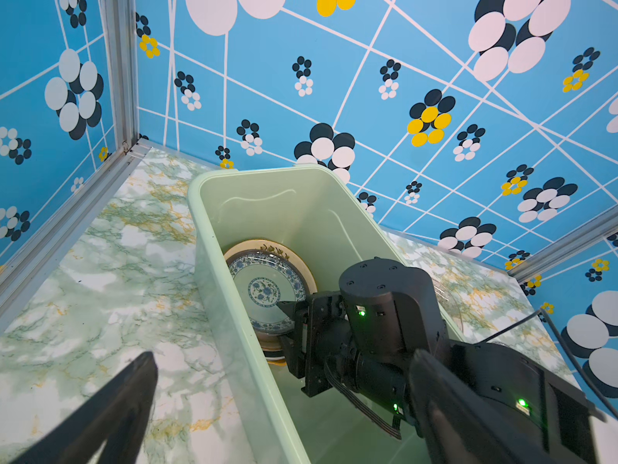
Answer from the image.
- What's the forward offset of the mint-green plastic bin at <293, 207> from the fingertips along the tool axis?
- 36.2 cm.
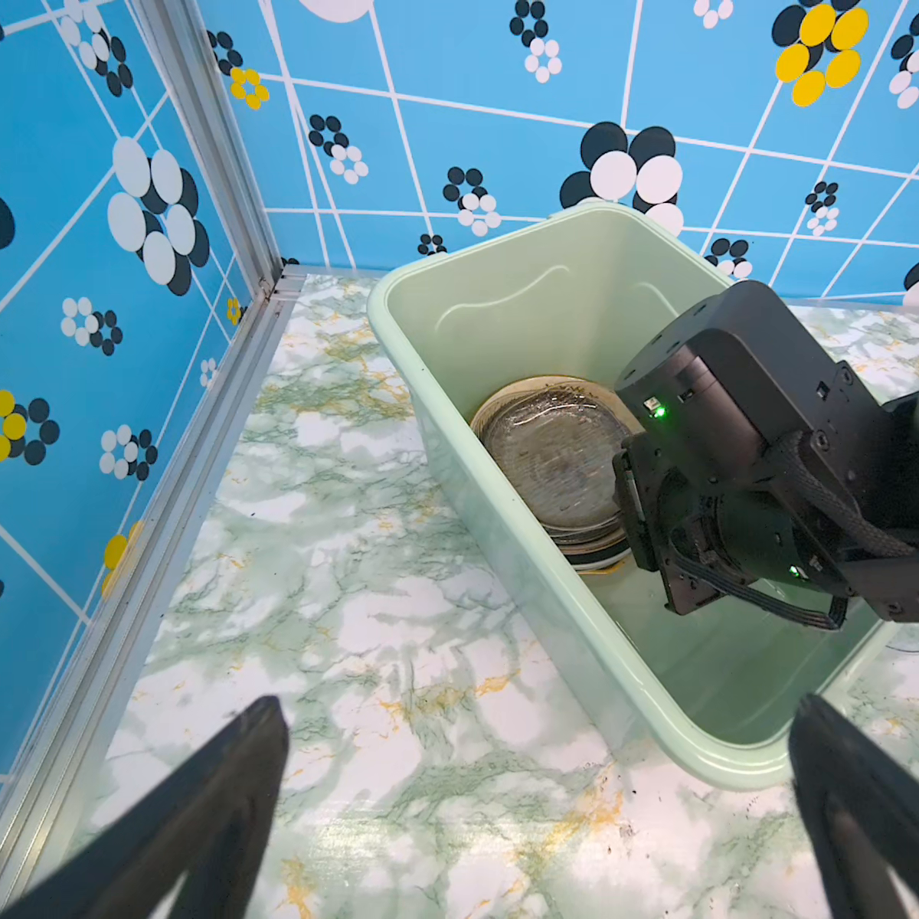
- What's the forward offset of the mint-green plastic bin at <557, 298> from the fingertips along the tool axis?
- 42.1 cm.
